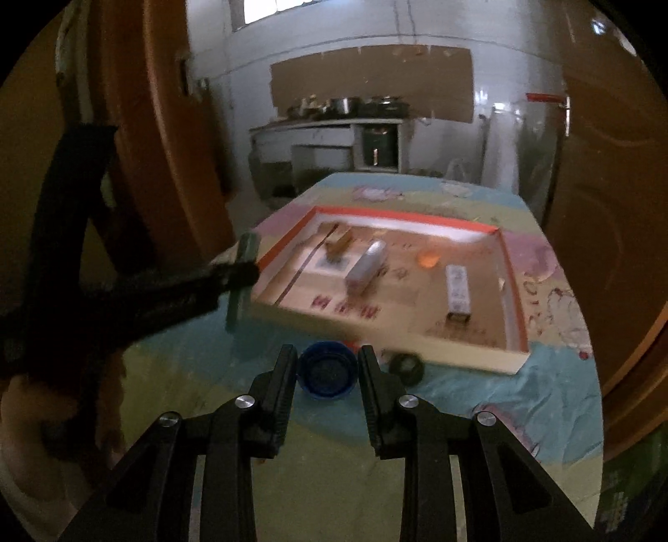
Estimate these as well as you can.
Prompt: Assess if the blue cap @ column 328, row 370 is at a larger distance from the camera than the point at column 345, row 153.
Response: No.

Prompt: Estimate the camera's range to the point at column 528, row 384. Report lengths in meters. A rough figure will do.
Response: I'd estimate 0.17 m.

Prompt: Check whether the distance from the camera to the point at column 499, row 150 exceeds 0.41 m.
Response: Yes.

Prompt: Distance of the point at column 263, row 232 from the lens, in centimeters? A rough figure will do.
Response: It's about 44 cm away.

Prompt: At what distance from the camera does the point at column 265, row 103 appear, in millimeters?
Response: Somewhere near 2035 mm.

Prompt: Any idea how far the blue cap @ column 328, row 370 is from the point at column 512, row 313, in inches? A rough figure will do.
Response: ~9 in

